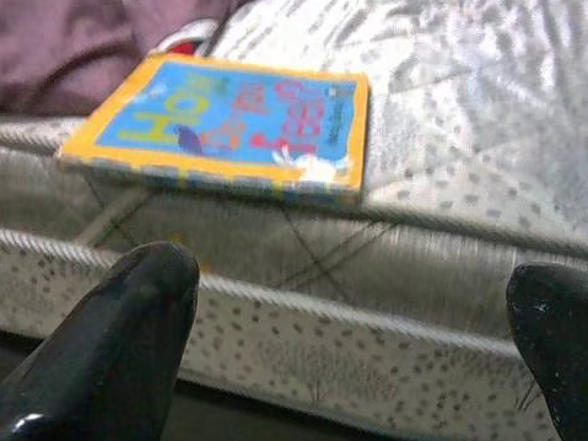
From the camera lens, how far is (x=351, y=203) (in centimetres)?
30.6

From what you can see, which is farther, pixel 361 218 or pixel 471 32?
pixel 471 32

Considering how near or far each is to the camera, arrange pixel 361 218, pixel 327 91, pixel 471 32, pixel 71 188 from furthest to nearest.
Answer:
pixel 471 32, pixel 327 91, pixel 71 188, pixel 361 218

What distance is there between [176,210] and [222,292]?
64mm

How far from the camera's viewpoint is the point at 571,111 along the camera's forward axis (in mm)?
395

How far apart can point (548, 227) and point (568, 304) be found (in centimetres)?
24.1

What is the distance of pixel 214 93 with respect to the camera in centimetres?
39.7

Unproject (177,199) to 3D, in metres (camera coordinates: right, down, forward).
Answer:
(-0.076, -0.013, 0.331)

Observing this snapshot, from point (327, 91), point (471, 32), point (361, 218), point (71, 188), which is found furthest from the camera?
point (471, 32)

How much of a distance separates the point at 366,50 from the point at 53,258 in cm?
33.2

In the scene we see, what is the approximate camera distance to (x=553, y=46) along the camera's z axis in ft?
1.63

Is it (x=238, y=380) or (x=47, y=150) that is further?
(x=238, y=380)

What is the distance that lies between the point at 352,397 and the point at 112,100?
0.965 feet

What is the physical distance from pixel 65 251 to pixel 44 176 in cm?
5.6

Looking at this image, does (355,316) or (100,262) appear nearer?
(355,316)

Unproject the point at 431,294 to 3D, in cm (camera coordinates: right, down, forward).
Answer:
(8.4, 4.5, 29.9)

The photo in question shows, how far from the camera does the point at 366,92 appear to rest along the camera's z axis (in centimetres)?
40.7

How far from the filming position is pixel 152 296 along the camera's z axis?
3.06 inches

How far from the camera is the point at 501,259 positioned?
0.29 m

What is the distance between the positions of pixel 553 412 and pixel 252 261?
0.26 m

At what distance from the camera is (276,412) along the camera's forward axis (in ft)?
1.46

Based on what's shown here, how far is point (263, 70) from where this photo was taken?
43.3 centimetres

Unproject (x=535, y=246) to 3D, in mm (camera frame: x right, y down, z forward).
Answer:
(143, 15, 284)
